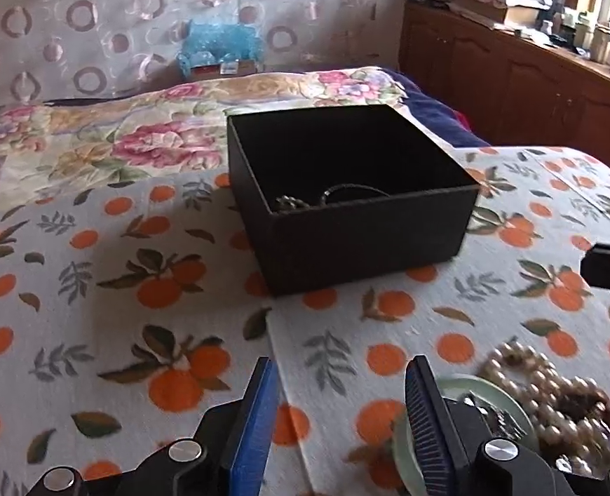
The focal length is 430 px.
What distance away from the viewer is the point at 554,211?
325 mm

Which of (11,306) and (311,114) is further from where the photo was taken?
(311,114)

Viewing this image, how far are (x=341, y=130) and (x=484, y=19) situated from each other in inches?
66.31

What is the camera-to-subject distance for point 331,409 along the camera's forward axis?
0.612 feet

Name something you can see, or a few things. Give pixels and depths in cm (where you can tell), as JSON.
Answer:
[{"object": "floral quilt", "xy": [78, 134], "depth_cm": 106.9}, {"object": "wooden cabinet", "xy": [554, 99], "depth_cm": 130.7}, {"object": "pale green bangle", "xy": [475, 391]}, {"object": "black open box", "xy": [355, 198]}, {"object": "orange-print cloth", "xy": [78, 290], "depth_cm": 23.5}]

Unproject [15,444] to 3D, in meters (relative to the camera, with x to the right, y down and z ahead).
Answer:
(-0.141, 0.091, 0.156)

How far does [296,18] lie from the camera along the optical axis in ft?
6.178

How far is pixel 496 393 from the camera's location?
0.175 m

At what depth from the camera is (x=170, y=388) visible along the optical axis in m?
0.191

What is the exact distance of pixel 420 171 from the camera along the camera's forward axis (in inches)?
11.41

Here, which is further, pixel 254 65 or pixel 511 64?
pixel 254 65

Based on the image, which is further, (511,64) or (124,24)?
(124,24)

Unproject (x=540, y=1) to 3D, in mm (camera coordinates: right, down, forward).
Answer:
(978, -1075, 1423)

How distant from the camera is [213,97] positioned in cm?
124.1

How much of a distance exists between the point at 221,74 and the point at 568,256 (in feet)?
5.651

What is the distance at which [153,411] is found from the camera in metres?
0.180

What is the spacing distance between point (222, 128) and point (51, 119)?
0.557 meters

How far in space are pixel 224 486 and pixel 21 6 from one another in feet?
6.997
